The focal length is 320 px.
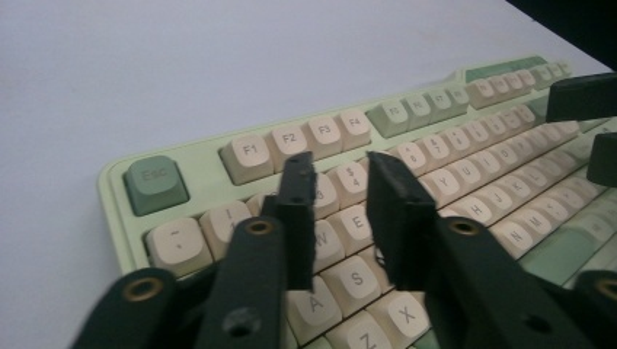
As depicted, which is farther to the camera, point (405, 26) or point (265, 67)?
point (405, 26)

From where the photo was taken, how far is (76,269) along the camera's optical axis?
4.89 inches

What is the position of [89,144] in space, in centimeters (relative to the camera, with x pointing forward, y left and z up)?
(16.0, 11.2, 1.5)

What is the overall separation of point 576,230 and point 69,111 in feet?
0.91

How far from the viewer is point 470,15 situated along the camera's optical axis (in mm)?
401

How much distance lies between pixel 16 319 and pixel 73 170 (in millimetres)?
66

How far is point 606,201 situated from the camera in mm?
182

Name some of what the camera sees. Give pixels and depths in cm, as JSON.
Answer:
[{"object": "keyboard", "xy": [255, 149], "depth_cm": 13.2}]

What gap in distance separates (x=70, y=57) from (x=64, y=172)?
0.09 m

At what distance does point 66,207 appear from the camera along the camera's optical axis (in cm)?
13.8

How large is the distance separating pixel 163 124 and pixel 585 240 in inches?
9.15

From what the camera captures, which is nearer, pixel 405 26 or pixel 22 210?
pixel 22 210

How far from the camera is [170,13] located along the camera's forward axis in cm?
24.7

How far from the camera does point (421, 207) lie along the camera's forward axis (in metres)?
0.07

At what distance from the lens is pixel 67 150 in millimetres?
155

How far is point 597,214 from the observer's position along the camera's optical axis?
0.17 metres

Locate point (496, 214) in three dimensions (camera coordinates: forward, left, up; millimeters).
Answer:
(155, -93, -20)

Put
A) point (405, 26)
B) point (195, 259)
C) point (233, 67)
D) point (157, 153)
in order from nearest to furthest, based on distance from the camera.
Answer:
point (195, 259) < point (157, 153) < point (233, 67) < point (405, 26)
